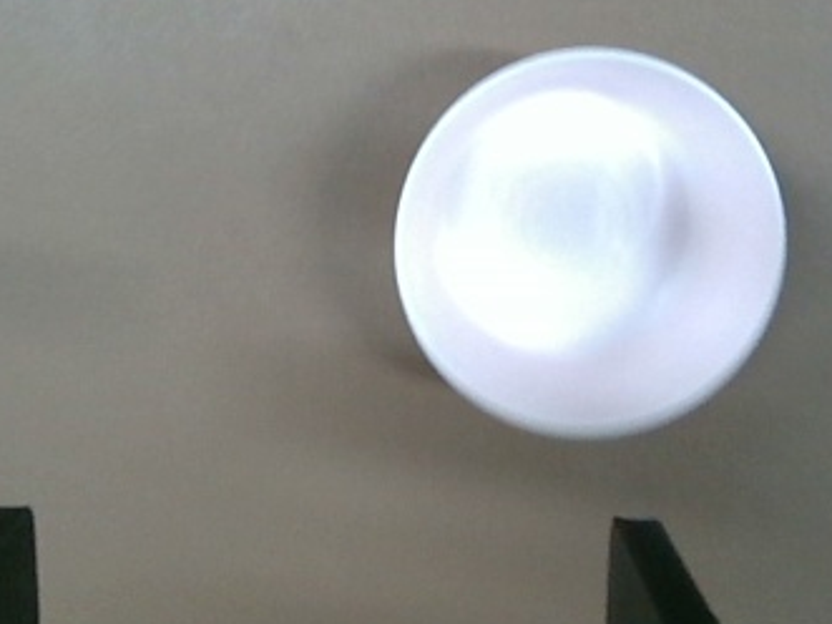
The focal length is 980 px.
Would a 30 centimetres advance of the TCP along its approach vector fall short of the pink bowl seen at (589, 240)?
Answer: no
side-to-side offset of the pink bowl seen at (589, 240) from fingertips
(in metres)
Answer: 0.079 metres to the right
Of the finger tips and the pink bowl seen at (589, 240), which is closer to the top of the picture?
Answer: the pink bowl seen at (589, 240)
